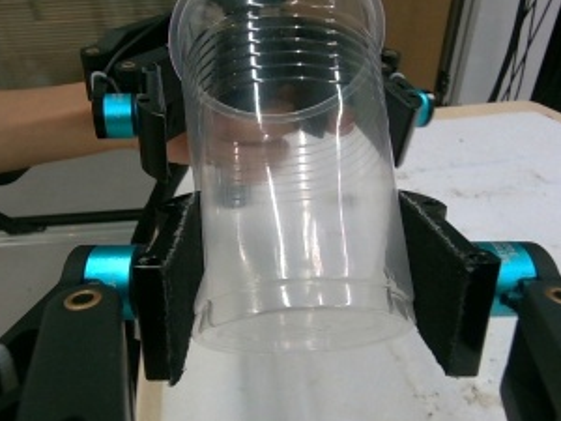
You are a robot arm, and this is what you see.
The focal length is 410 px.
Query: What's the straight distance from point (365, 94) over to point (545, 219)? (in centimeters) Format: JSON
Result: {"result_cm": 34.8}
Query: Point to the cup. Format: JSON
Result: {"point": [298, 189]}
